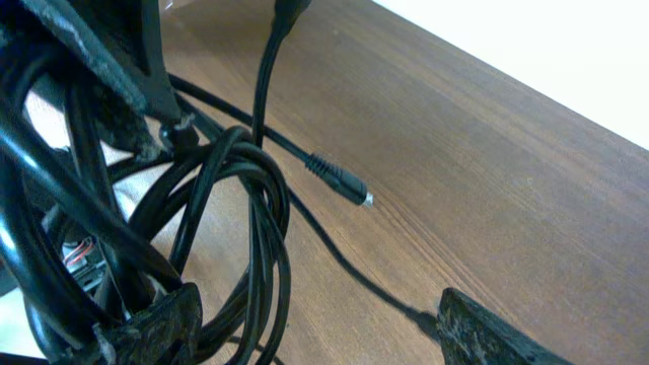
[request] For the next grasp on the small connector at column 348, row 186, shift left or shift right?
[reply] Right
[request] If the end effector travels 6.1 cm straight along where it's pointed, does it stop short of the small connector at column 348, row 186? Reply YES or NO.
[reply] YES
